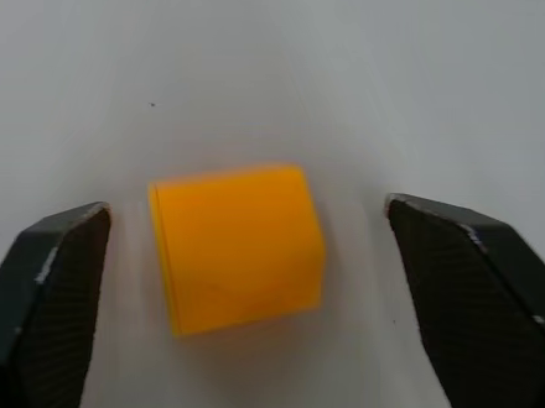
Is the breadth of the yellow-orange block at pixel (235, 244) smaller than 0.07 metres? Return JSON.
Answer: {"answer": true}
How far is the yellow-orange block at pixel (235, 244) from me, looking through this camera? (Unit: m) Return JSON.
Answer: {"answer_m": 0.093}
